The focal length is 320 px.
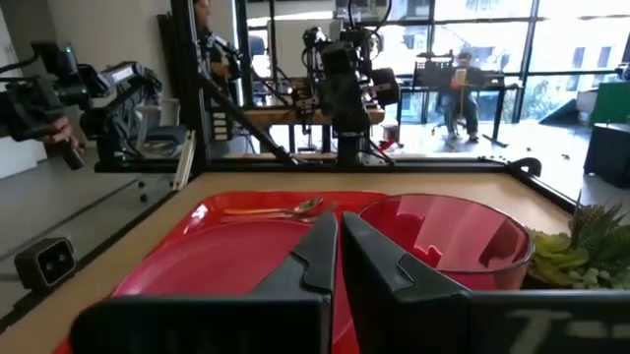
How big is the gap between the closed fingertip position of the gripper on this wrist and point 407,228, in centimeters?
12.1

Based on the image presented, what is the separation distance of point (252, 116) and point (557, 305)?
203.5cm

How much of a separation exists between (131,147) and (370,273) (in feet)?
3.145

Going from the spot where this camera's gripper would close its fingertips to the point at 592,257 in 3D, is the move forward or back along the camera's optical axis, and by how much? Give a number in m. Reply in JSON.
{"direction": "forward", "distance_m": 0.177}

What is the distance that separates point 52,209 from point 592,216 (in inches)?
150.89

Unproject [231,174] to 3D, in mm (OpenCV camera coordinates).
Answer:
(-204, -7, 804)

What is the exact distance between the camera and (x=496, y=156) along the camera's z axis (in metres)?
0.822

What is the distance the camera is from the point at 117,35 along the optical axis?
12.160ft

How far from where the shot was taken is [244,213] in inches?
22.07

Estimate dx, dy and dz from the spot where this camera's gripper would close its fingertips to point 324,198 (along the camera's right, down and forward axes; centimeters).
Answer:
(0.9, 2.0, 48.3)

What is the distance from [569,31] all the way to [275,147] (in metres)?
5.767

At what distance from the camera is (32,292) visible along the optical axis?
36.8cm

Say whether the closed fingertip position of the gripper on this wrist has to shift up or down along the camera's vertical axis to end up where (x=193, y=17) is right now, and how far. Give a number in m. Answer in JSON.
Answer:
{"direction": "up", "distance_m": 0.376}

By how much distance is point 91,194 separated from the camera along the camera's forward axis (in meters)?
3.321

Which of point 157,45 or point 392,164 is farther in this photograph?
point 157,45

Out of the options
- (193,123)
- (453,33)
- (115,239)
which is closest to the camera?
(115,239)

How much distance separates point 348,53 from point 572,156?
472.9 cm

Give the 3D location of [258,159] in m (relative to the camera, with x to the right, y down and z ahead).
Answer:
(-0.146, -0.046, 0.859)

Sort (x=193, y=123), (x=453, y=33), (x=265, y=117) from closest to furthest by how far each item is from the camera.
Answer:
(x=193, y=123), (x=265, y=117), (x=453, y=33)

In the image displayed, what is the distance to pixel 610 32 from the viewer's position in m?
4.578

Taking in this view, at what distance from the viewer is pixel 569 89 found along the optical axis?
4.847 meters

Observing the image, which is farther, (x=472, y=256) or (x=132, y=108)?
(x=132, y=108)

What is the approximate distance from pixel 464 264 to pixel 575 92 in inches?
244.70

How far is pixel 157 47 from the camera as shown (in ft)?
12.376

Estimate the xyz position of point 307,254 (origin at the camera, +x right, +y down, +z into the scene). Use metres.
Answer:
(-0.001, 0.018, 0.074)

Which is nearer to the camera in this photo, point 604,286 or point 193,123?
point 604,286

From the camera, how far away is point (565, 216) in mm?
538
